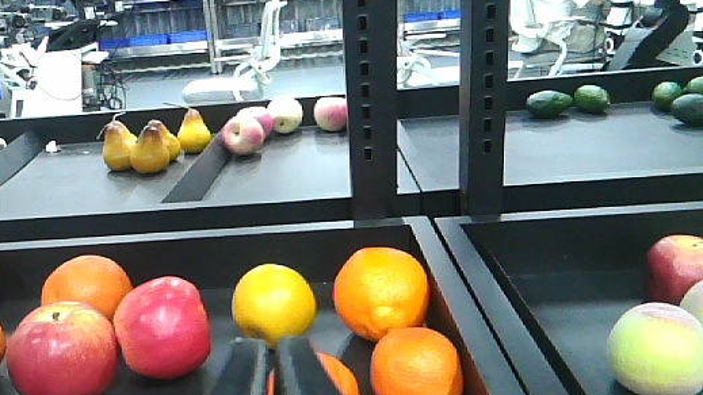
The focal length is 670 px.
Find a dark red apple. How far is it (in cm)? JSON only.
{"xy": [62, 349], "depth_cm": 57.0}
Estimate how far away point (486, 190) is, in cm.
78.0
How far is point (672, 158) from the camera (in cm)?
112.5
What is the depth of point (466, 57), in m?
0.747
